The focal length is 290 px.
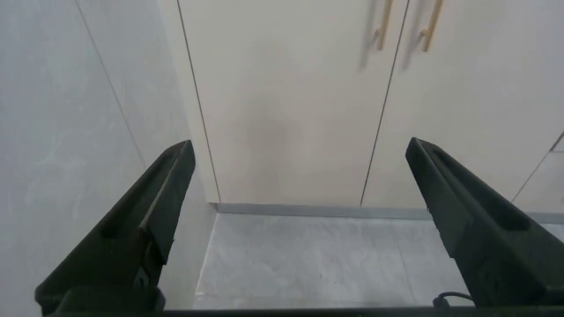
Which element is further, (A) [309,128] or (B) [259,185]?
(B) [259,185]

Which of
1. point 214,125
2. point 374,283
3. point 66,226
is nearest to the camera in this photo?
point 66,226

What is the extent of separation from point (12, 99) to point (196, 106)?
38.7 cm

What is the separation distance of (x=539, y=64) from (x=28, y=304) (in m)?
0.896

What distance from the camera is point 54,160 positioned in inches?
12.37

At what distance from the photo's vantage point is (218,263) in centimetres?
82.8

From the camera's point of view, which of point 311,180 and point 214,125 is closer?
point 214,125

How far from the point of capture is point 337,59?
0.568 metres

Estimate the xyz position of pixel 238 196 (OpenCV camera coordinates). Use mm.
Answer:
(-119, 100, 829)

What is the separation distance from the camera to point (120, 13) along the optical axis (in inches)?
16.53

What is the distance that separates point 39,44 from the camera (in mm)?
297

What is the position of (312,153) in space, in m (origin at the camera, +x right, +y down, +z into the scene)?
(0.082, -0.022, 0.723)

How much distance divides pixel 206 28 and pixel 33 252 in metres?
0.439

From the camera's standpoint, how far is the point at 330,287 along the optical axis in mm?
763

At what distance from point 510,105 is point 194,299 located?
89.9 centimetres

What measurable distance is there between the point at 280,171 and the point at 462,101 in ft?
1.484

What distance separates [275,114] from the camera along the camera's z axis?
652mm

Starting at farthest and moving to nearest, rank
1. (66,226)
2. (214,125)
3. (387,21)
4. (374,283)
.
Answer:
1. (374,283)
2. (214,125)
3. (387,21)
4. (66,226)

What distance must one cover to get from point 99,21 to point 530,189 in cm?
108.3

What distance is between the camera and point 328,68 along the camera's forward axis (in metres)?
0.580

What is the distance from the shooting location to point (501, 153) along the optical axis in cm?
71.6

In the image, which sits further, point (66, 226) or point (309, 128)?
point (309, 128)

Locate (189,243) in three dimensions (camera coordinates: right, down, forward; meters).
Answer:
(-0.227, 0.204, 0.716)
